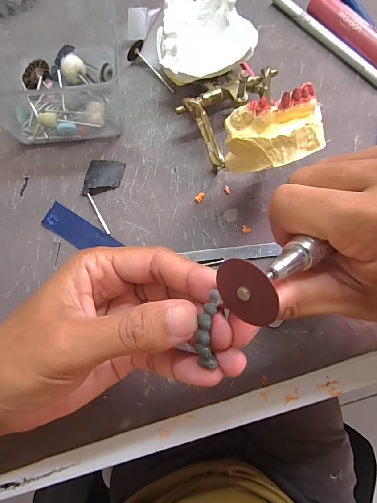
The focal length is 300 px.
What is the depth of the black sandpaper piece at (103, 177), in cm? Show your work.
Opposite edges: (84, 177), (122, 177)
Real size ≈ 2.9 cm
Size in the image = 122 − 84 = 38 px
Depth = focal length × real size ÷ size in the image = 300 × 2.9 ÷ 38 = 22.9 cm
